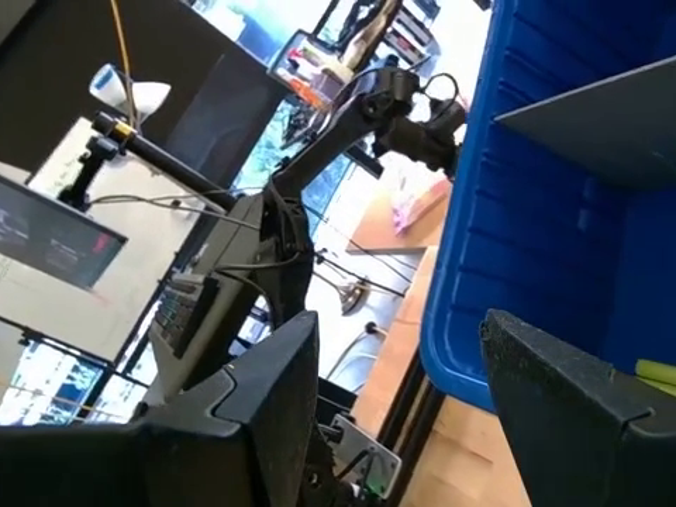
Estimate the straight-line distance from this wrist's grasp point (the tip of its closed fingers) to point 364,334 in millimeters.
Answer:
2291

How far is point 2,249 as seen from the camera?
1.10 m

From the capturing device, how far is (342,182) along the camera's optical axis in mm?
3527

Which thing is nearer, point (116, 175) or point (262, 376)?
point (262, 376)

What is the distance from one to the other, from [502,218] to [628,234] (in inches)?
6.22

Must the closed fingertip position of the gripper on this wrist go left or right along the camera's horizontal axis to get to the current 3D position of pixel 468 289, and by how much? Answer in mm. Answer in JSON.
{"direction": "right", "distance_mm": 87}

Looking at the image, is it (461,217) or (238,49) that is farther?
(238,49)

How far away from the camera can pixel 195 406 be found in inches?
2.47

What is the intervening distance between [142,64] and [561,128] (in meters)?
3.02

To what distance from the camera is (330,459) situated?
536 mm

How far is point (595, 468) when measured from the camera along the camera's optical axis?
0.205 feet

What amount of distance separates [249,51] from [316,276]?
166.5 cm

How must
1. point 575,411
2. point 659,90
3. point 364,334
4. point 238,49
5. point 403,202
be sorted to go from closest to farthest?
1. point 575,411
2. point 659,90
3. point 403,202
4. point 364,334
5. point 238,49

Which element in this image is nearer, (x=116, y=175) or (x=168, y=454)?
(x=168, y=454)

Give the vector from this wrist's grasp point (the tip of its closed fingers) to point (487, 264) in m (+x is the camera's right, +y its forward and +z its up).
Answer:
(0.105, 0.255, 0.010)

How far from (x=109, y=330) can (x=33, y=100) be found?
1.27m

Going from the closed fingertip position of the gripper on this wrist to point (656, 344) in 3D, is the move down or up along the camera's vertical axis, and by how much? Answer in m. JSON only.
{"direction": "down", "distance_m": 0.060}

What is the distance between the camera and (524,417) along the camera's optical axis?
83mm

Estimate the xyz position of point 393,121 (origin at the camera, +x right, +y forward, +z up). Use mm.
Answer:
(86, 696, 202)

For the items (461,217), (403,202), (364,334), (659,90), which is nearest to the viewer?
(659,90)

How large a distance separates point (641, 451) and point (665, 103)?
308 mm

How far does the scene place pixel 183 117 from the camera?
2953mm

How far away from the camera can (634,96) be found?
0.919 feet

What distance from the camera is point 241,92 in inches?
123.31

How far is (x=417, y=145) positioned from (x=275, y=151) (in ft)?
8.60

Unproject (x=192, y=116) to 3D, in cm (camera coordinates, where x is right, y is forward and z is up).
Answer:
(-93.3, 297.7, 88.2)

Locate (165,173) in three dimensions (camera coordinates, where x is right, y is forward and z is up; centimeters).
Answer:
(-46.0, 124.5, 21.3)
